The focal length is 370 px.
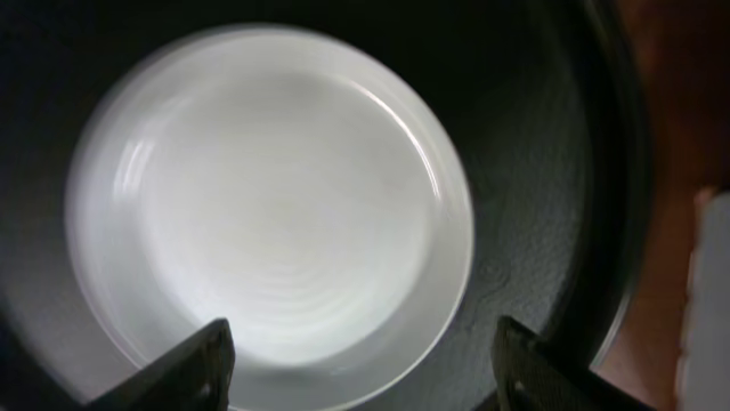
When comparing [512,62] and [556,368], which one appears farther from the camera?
[512,62]

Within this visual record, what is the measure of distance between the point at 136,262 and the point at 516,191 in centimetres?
19.4

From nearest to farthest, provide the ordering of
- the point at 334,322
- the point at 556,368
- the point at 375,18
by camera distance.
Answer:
the point at 556,368 → the point at 375,18 → the point at 334,322

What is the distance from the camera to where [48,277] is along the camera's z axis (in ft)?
0.646

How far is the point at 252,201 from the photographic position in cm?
18.1

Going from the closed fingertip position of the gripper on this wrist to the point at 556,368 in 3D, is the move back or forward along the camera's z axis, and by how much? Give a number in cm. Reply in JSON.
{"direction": "back", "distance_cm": 2.9}

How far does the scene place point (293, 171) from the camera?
0.180 meters

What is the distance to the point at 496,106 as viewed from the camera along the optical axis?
0.180 metres

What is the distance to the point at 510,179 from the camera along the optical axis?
0.606 feet

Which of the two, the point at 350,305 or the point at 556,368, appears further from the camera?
the point at 350,305

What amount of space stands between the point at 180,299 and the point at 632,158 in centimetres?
23.7

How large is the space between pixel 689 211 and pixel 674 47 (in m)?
0.081

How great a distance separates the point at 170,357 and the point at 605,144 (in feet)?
0.656

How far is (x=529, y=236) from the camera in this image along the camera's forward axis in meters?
0.189

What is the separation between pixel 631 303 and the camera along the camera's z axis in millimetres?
194

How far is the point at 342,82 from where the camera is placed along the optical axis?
0.581ft

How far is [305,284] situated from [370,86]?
104 mm

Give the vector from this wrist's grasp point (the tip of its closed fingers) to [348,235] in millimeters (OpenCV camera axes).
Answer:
(-8, -19, 92)

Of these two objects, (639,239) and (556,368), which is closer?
(556,368)

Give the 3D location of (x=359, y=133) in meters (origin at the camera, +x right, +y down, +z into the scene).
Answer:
(-0.003, -0.035, 0.180)

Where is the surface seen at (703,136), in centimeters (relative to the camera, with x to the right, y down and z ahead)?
(16.6, -3.4, 18.1)

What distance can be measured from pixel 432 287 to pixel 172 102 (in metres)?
0.158

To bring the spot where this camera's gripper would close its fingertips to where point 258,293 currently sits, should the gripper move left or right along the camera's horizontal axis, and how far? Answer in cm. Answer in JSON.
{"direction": "left", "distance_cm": 5.3}

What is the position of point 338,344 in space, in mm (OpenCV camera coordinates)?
(-15, 73, 197)

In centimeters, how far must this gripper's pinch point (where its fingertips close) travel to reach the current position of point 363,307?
9.9

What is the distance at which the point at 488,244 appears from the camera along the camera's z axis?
0.190 meters

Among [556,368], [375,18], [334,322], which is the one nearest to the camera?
[556,368]
